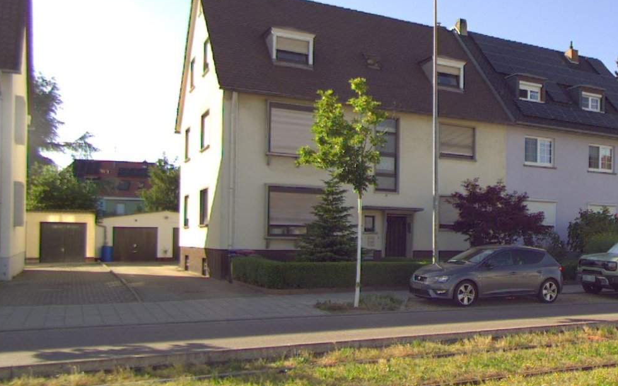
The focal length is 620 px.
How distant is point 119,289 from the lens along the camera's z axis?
1711 cm

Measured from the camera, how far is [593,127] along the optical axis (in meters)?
27.6

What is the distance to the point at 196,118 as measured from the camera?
26.8m

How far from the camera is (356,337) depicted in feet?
28.0

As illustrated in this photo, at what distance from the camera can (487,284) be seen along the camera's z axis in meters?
14.6

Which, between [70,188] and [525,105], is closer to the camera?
[525,105]

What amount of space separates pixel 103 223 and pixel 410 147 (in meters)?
21.7

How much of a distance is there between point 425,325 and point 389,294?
4.21 metres

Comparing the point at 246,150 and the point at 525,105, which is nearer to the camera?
the point at 246,150

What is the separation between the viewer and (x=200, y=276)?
72.7ft

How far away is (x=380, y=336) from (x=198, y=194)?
60.7ft

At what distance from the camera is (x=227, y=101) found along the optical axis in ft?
74.6

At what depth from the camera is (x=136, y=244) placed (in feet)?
132

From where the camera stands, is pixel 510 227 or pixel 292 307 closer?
pixel 292 307

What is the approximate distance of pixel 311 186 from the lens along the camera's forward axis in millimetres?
20659

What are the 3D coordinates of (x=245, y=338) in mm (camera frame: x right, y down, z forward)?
(-891, 2034, 9231)

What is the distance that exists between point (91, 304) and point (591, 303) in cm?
1127

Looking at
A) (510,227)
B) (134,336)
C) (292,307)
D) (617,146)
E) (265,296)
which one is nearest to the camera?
(134,336)

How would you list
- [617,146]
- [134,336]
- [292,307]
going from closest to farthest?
[134,336] < [292,307] < [617,146]

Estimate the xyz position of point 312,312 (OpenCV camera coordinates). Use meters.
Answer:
(0.09, 2.36, 12.92)

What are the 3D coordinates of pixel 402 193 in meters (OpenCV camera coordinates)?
(3.77, -0.02, 24.85)

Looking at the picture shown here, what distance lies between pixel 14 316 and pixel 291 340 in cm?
632

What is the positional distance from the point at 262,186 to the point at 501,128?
434 inches
